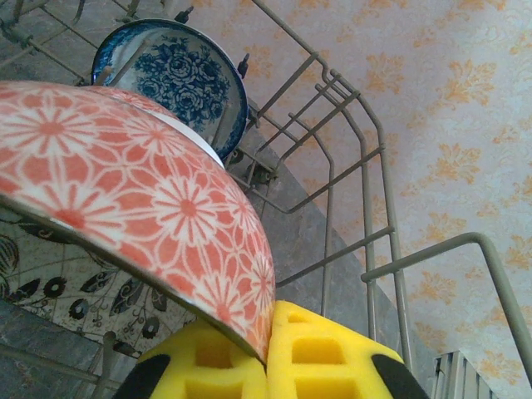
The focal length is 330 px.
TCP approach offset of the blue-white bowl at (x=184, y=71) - 22.2 cm.
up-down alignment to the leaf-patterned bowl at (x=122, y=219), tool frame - 4.7 cm up.
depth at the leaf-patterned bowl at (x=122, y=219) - 5.1 cm.
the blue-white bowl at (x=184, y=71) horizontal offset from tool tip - 7.2 cm left.
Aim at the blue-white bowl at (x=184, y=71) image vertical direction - Up.
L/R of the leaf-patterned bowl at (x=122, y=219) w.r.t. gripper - Left.
